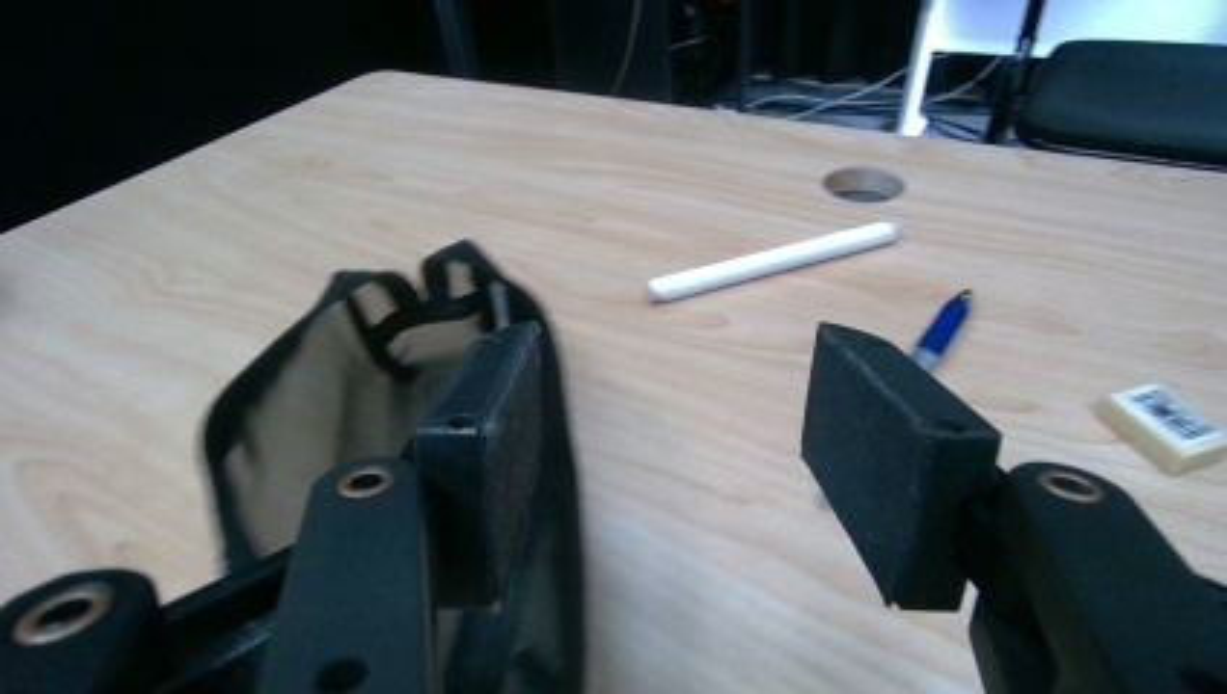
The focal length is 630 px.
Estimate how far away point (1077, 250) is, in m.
0.330
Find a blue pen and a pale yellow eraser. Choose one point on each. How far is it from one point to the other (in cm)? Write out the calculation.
Blue pen: pixel (936, 339), depth ≈ 27.3 cm
Pale yellow eraser: pixel (1170, 432), depth ≈ 22.3 cm
Gap in the image plane ≈ 6.7 cm
Depth gap = 27.3 - 22.3 = 5.0 cm
Distance = √(gap in the image plane² + depth gap²) = √(6.7² + 5.0²) = 8.4 cm
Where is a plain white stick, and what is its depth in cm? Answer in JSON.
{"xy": [695, 281], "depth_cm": 32.5}
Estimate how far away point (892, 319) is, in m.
0.302
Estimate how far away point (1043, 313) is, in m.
0.294
